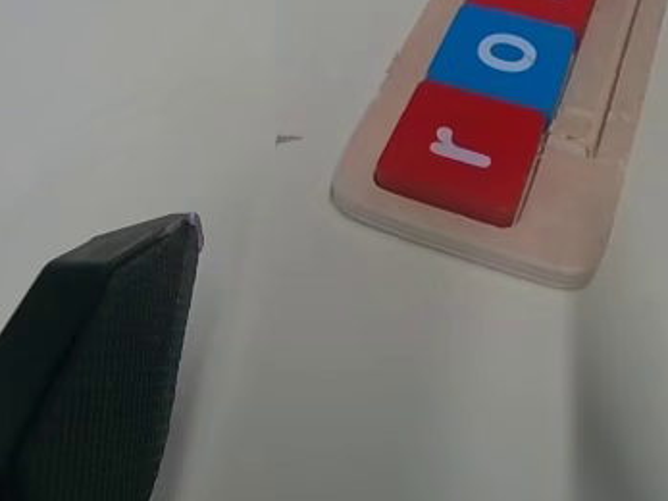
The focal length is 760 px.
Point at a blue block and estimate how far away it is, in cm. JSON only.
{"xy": [499, 54], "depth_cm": 17.7}
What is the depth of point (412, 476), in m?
0.13
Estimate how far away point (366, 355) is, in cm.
14.9
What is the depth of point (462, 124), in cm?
15.8
